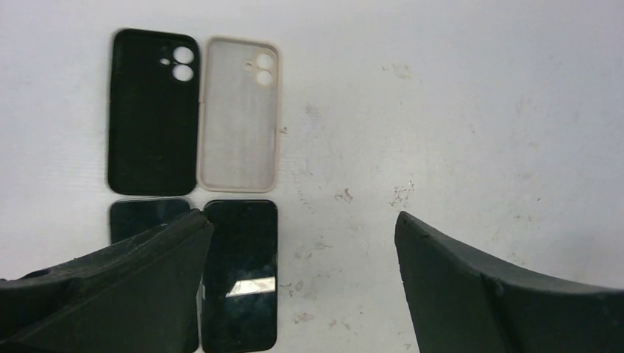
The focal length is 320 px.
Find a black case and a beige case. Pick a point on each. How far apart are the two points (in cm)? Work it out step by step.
Black case: at (152, 112), depth: about 29.3 cm
Beige case: at (240, 114), depth: about 31.8 cm
Gap across the image: about 7.7 cm
Depth gap = 31.8 - 29.3 = 2.5 cm
Straight-line distance = sqrt(gap across the image^2 + depth gap^2) = sqrt(7.7^2 + 2.5^2) = 8.1 cm
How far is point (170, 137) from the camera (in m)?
0.296
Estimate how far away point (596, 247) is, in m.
0.436
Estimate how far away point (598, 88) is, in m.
0.451
